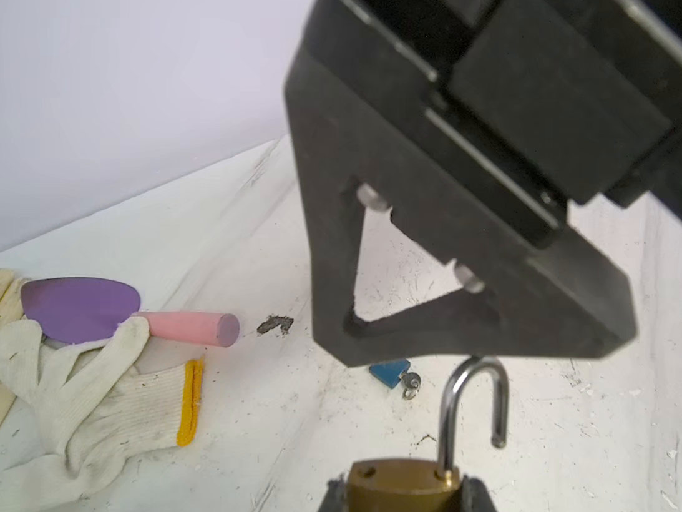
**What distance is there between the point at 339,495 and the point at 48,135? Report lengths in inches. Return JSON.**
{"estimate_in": 21.4}

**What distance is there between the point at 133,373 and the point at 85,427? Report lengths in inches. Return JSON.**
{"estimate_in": 1.8}

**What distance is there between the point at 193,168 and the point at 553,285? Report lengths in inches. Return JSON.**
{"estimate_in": 23.4}

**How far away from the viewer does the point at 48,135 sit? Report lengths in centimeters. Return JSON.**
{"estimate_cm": 50.6}

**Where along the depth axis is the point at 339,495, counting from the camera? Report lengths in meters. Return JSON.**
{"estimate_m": 0.085}

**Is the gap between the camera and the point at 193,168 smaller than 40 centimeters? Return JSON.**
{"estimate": false}

